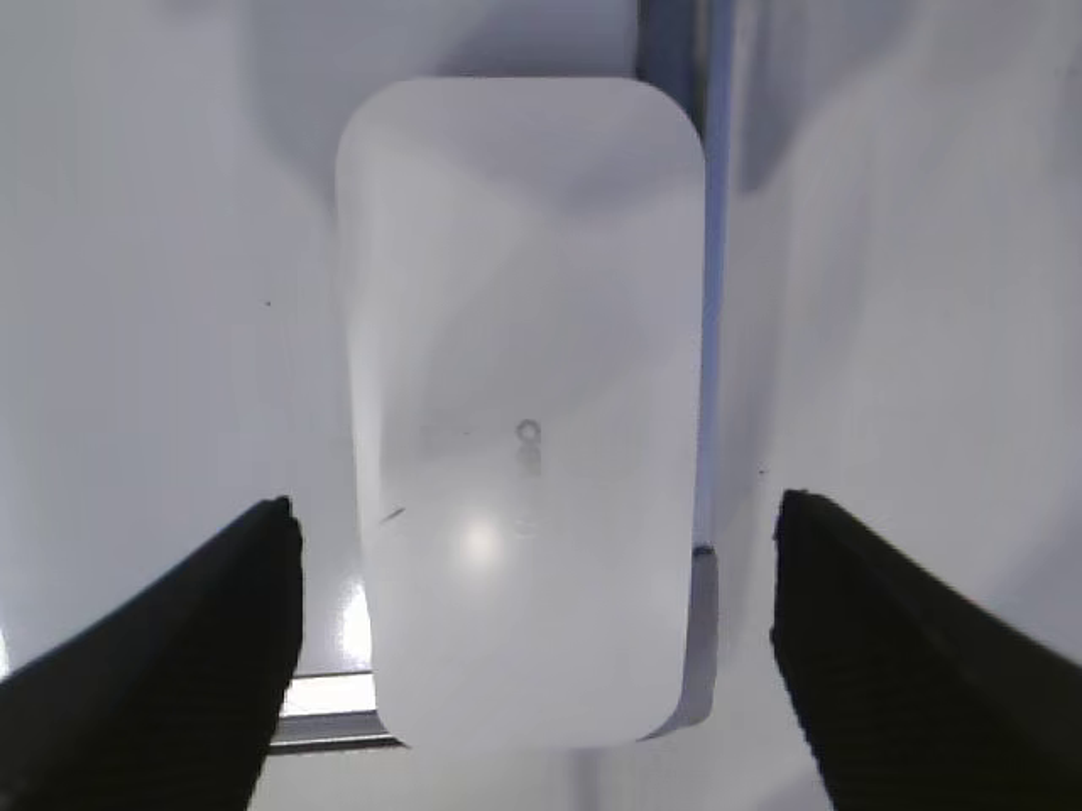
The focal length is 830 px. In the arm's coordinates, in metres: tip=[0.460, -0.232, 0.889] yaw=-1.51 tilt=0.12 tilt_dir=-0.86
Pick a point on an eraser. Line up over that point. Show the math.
Eraser: at (521, 408)
Where the gripper would land: (519, 468)
Gap right in the image ≈ 0.001 m
Gap up in the image ≈ 0.011 m
Image right, in the arm's axes = (cos(yaw), sin(yaw)) = (cos(-1.51), sin(-1.51)) = (0.061, -0.998)
Image up, in the arm's axes = (-sin(yaw), cos(yaw)) = (0.998, 0.061)
Move = gap right × image right + gap up × image up = 0.001 × (0.061, -0.998) + 0.011 × (0.998, 0.061) = (0.011, 0.000) m
Goal = tip + move = (0.460, -0.232) + (0.011, 0.000) = (0.471, -0.232) m
Distance to move = √(0.011² + 0.000²) = 0.011 m
Lined up before moving (within 0.02 m)? 0.011 < 0.02, so yes
